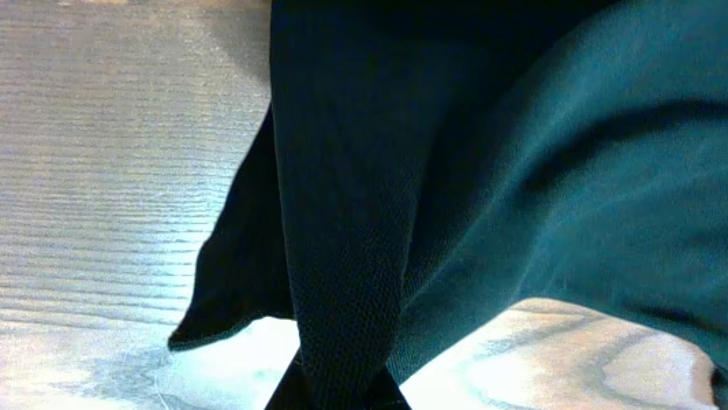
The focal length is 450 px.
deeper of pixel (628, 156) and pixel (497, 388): pixel (497, 388)
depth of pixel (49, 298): 24.4 cm
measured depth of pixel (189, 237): 24.8 cm
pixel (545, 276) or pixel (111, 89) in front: pixel (111, 89)
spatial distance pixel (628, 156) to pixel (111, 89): 28.6 cm
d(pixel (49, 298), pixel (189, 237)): 8.9 cm
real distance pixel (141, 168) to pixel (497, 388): 26.0 cm
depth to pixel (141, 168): 23.6 cm
